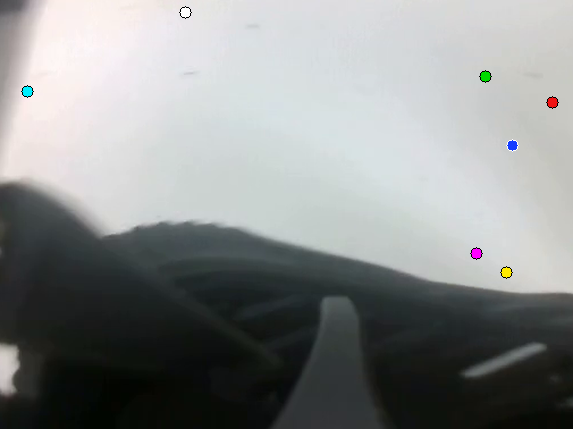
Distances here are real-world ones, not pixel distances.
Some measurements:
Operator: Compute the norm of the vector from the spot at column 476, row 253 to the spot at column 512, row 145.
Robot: 6.4cm
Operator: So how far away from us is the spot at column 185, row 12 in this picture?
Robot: 46.4cm
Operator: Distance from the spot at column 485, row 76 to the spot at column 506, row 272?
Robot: 11.5cm
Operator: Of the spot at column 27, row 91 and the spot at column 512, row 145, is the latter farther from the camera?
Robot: no
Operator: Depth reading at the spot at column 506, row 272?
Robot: 37.2cm
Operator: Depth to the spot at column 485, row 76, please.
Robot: 40.1cm
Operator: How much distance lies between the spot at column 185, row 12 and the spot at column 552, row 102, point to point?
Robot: 24.0cm
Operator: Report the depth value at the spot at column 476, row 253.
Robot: 37.8cm
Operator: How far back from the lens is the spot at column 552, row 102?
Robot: 38.8cm
